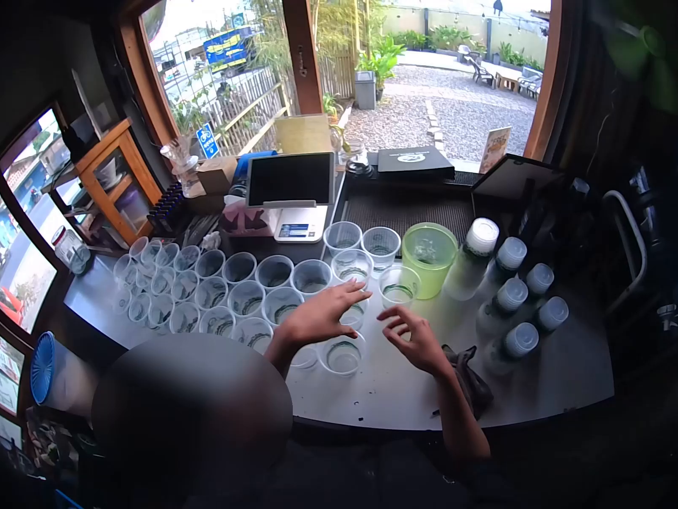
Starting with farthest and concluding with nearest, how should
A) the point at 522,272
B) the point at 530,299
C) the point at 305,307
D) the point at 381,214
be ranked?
the point at 381,214 → the point at 522,272 → the point at 530,299 → the point at 305,307

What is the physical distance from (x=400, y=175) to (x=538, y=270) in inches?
20.77

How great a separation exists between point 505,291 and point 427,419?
30.5 cm

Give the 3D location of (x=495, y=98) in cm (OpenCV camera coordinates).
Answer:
(342.2, -341.0, 419.0)

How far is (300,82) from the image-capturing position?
26.21 inches

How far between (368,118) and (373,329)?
12.544 feet

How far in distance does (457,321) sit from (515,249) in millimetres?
223

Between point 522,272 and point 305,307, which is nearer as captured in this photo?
point 305,307

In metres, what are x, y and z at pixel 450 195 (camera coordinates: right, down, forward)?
(0.357, -0.187, 0.770)

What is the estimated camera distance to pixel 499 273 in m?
0.516

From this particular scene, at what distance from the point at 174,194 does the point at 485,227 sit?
3.317 ft

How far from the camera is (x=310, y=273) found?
0.583 m

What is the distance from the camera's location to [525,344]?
0.368 metres

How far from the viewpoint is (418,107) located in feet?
12.369

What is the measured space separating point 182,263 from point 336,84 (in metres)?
4.090

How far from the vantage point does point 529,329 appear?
37.9 cm

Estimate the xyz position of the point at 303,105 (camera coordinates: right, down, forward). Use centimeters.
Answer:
(-11.8, -47.8, 73.7)

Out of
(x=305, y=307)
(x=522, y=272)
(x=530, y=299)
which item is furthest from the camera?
(x=522, y=272)

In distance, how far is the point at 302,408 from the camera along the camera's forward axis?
0.473 m

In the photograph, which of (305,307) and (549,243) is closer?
(305,307)

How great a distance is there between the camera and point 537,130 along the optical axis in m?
0.564

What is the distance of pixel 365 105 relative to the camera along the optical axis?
381.5 centimetres

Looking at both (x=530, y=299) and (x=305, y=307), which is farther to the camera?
(x=530, y=299)
